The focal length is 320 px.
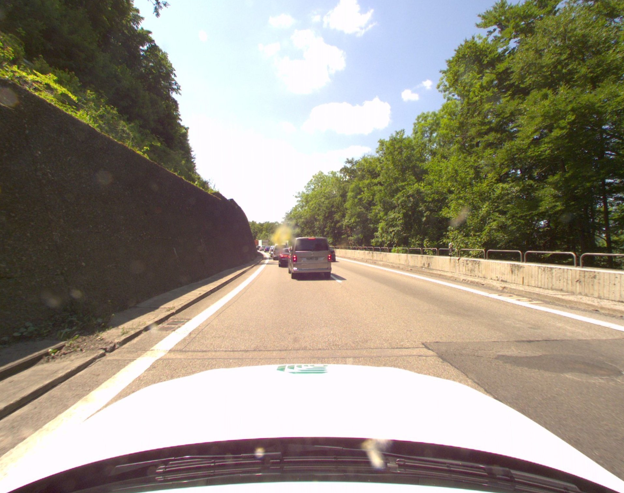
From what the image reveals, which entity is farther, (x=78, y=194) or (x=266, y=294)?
(x=266, y=294)

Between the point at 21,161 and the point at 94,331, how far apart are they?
324cm

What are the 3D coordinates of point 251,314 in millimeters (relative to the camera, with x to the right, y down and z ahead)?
(-1367, 1500, 7025)

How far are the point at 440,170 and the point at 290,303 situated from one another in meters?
24.8

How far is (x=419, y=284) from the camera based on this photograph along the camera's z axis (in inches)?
473

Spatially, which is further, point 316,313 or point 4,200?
point 316,313

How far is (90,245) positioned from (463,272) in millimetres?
13799

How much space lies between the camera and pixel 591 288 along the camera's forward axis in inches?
330

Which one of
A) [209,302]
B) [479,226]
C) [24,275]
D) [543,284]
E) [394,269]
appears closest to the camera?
[24,275]

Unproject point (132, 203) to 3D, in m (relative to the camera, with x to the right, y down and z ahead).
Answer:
(-5.23, -1.22, 8.98)

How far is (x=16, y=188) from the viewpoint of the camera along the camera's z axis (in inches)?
197

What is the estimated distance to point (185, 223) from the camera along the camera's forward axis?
44.0 ft

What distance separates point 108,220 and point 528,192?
1060 inches

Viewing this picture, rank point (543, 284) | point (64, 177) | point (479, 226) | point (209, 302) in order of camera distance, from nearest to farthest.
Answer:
1. point (64, 177)
2. point (209, 302)
3. point (543, 284)
4. point (479, 226)

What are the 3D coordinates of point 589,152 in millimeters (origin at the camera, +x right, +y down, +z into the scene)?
(11934, -4017, 14200)

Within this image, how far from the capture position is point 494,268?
40.2 ft

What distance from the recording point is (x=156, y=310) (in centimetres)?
710

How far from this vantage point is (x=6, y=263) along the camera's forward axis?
4424 millimetres

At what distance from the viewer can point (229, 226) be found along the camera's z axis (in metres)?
23.8

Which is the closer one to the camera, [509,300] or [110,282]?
[110,282]

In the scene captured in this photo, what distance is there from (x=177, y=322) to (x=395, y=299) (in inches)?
227

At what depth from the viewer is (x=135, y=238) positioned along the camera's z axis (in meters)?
8.51

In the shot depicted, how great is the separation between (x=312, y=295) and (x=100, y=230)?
5839mm
